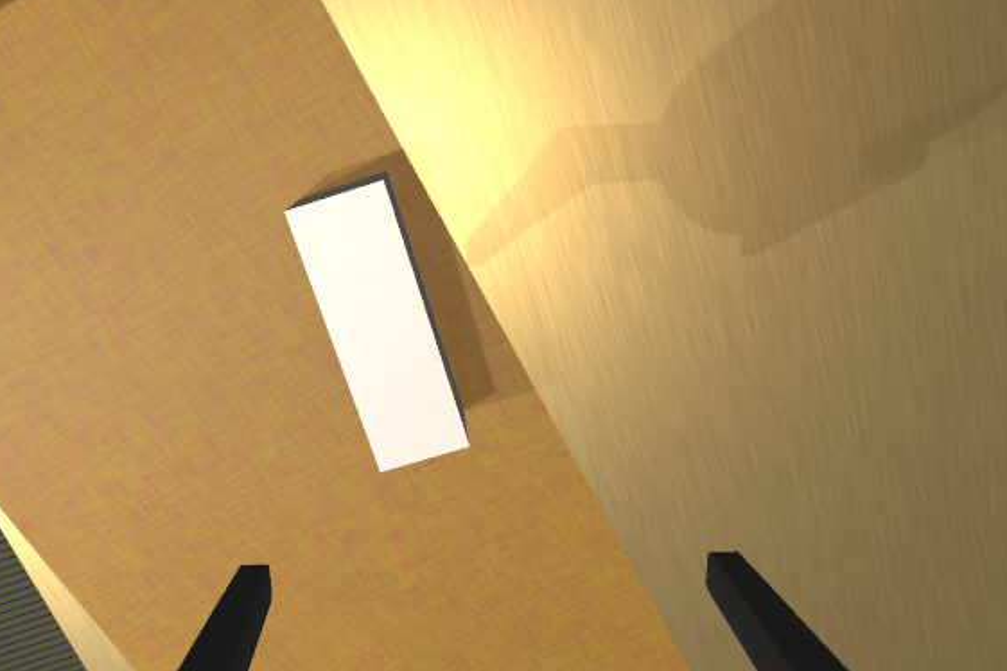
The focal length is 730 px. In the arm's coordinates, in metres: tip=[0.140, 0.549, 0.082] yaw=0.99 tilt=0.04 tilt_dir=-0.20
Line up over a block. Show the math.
Block: at (379, 320)
Spot straight below the gripper: (453, 351)
Gap right in the picture ≈ -0.026 m
Gap up in the picture ≈ 0.023 m
Picture right, in the arm's axes = (cos(yaw), sin(yaw)) = (cos(0.99), sin(0.99)) = (0.549, 0.836)
Picture up, in the arm's axes = (-sin(yaw), cos(yaw)) = (-0.836, 0.549)
Move = gap right · picture right + gap up · picture up = -0.026 · (0.549, 0.836) + 0.023 · (-0.836, 0.549) = (-0.034, -0.009) m
Goal = tip + move = (0.140, 0.549) + (-0.034, -0.009) = (0.106, 0.540) m
Length of the move = √((-0.034)² + (-0.009)²) = 0.035 m
Already lined up (within 0.02 m)? 0.035 ≥ 0.02, so no
